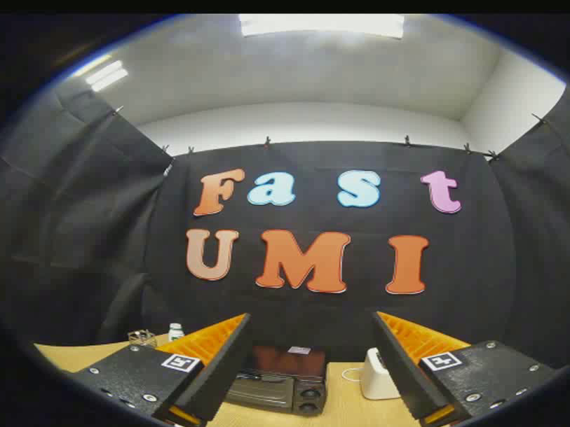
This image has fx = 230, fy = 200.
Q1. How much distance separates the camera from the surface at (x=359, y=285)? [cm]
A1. Roughly 78.3 cm from the viewpoint.

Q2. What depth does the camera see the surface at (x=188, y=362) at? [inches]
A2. Approximately 2.7 in.

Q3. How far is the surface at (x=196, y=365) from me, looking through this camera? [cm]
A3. Its depth is about 6.7 cm.

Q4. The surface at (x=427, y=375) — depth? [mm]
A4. It's about 51 mm away.

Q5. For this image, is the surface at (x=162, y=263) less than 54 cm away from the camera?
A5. no

